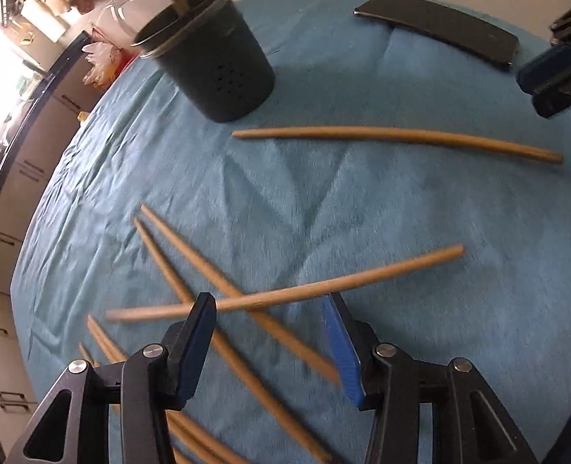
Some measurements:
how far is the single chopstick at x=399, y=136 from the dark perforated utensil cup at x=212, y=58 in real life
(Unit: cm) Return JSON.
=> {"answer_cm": 13.3}
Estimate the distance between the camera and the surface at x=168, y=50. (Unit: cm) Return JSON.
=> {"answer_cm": 13.2}
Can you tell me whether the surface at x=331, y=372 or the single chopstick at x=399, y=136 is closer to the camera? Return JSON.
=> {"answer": "surface at x=331, y=372"}
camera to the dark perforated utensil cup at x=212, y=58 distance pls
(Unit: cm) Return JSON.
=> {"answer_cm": 14.9}
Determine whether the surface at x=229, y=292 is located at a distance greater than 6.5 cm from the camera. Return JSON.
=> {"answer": true}
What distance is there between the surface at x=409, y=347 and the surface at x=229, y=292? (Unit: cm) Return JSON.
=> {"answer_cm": 10.4}
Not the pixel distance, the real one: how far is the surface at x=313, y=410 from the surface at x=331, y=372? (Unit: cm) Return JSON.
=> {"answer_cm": 2.4}
